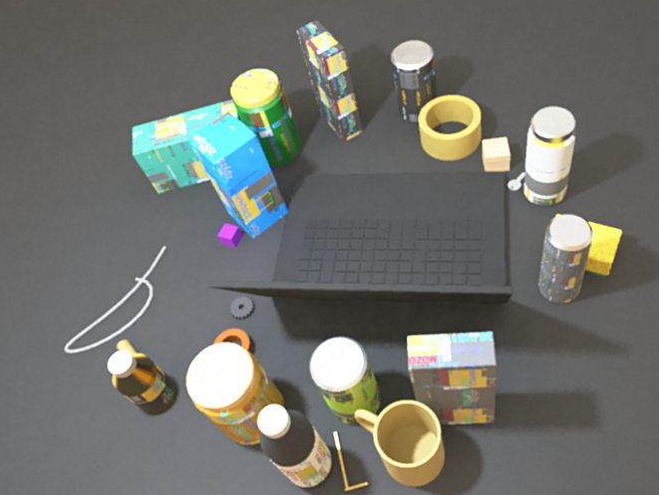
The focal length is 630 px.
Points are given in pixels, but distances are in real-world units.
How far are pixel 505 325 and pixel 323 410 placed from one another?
262 mm

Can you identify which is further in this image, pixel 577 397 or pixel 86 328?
pixel 86 328

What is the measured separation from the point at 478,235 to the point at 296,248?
270mm

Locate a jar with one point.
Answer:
(267,114)

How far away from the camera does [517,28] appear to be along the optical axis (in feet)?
3.750

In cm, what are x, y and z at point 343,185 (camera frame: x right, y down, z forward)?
(2.3, -9.9, 100.1)

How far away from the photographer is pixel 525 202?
92.8cm

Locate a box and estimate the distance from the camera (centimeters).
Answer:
(240, 173), 88.9 centimeters

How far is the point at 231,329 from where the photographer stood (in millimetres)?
886

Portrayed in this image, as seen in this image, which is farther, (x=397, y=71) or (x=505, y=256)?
(x=397, y=71)

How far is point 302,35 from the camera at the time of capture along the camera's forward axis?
96.5cm

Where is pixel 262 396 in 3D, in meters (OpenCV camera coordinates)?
(-0.078, 0.174, 0.740)

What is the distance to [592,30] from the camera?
1.101m

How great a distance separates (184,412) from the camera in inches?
33.52

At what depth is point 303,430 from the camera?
66.5 centimetres

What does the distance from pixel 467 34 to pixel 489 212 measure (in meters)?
0.422

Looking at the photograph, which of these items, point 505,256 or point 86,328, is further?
point 86,328

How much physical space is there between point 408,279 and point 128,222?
19.35 inches

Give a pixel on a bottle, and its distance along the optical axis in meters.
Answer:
(142, 382), 0.793 meters

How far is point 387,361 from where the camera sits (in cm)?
83.1
